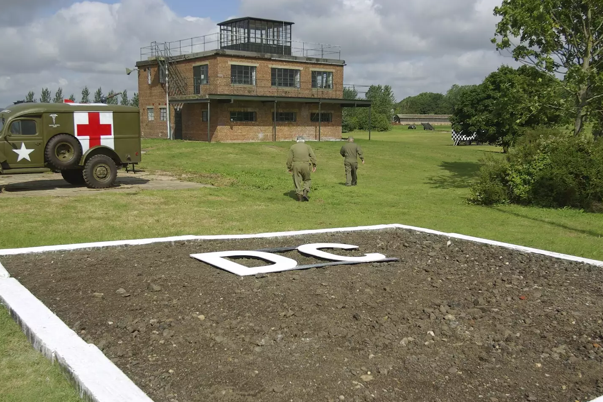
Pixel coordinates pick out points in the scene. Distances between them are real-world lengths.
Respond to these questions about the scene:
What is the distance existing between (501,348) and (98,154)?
1378 centimetres

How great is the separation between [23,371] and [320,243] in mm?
5181

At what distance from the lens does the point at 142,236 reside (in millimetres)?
9733

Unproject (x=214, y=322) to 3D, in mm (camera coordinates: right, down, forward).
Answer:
(-774, 1078, 5170)

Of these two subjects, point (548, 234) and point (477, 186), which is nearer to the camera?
point (548, 234)

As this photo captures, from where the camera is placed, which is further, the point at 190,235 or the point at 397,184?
the point at 397,184

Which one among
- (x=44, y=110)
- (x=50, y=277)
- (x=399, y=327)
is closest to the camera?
(x=399, y=327)

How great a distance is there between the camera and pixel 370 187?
1978 centimetres

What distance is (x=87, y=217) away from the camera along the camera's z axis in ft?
37.7

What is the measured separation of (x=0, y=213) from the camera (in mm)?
11753

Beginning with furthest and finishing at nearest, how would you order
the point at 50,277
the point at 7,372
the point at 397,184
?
the point at 397,184
the point at 50,277
the point at 7,372

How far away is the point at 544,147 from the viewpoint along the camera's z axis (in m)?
14.7

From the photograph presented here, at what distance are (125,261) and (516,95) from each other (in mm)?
14877

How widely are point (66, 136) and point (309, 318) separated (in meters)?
12.1

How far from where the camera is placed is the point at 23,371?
416 centimetres

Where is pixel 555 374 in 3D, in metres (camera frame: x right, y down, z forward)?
(1.89, 1.29, 4.33)

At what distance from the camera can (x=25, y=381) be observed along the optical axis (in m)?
3.99

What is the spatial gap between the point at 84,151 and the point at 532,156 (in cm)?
1179

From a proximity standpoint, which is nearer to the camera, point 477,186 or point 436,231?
point 436,231

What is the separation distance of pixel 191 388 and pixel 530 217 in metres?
10.7

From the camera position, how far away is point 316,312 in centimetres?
553

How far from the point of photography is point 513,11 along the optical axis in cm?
1793

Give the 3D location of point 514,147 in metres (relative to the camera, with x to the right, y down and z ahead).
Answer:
(5.75, -1.45, 15.78)
